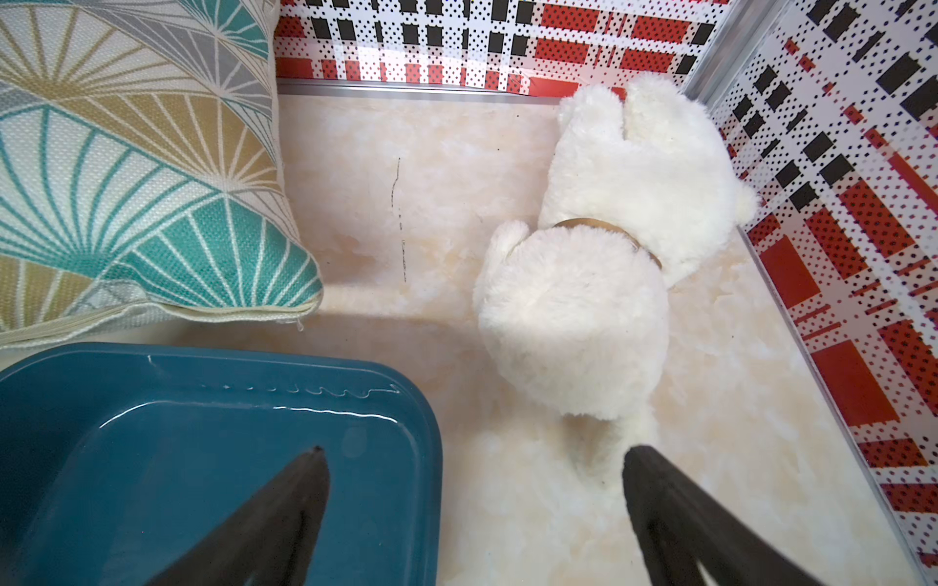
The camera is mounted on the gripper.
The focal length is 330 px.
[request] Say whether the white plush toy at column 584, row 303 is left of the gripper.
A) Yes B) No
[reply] B)
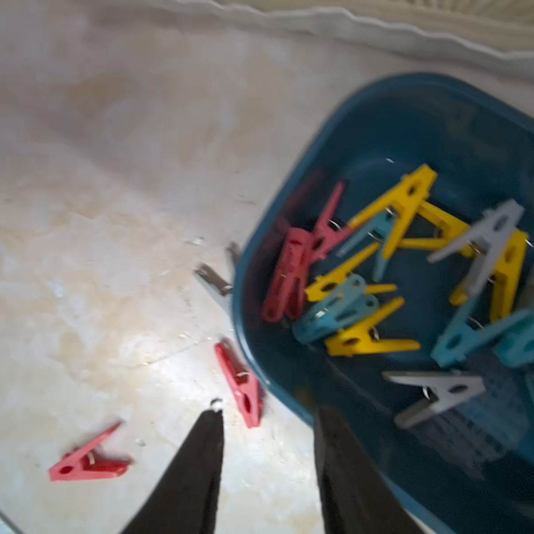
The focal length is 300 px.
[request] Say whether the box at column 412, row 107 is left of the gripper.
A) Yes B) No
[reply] B)
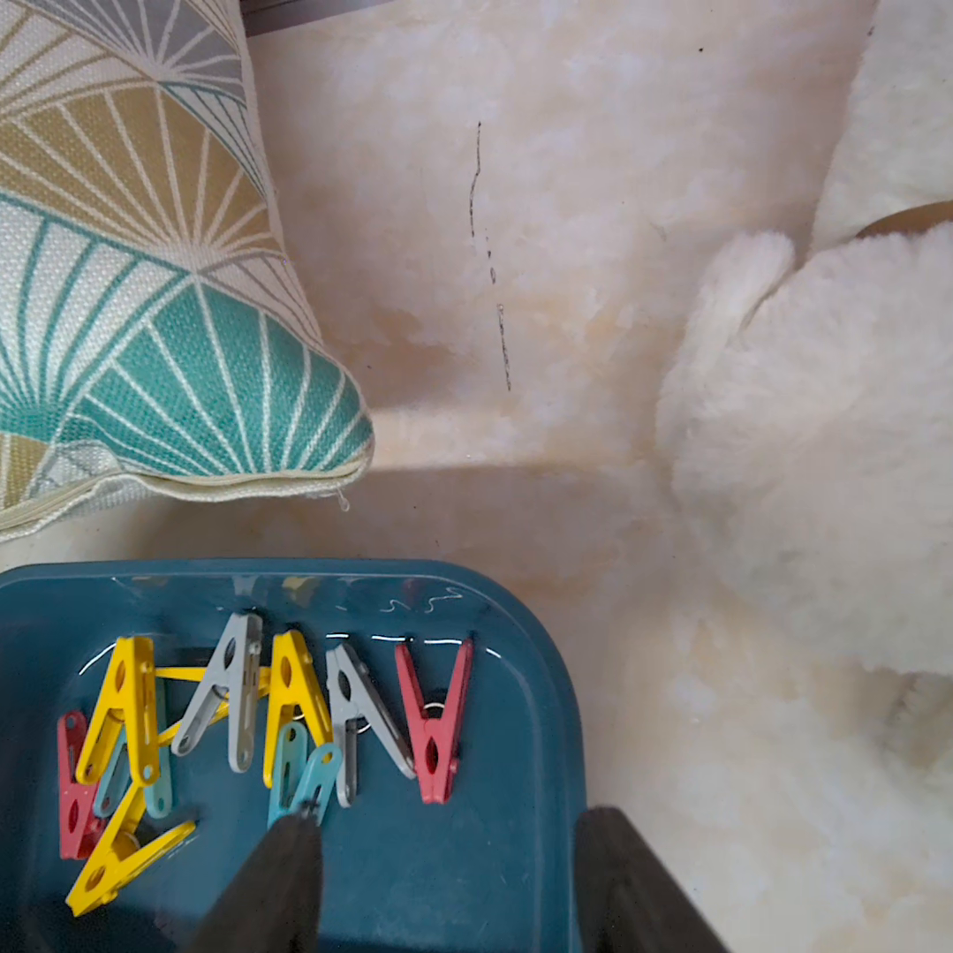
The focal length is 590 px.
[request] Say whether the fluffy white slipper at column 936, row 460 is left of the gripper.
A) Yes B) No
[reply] B)
